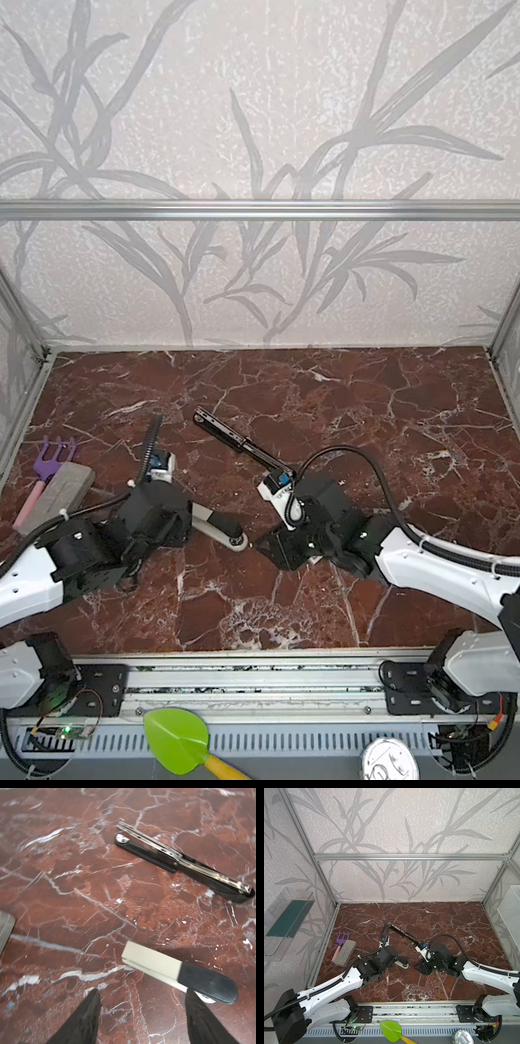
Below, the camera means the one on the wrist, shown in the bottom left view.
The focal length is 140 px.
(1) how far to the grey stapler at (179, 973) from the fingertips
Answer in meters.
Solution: About 0.095 meters.
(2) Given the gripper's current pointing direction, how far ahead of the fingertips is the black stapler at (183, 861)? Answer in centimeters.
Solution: I'd say 22.4 centimeters.
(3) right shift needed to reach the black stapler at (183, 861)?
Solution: yep
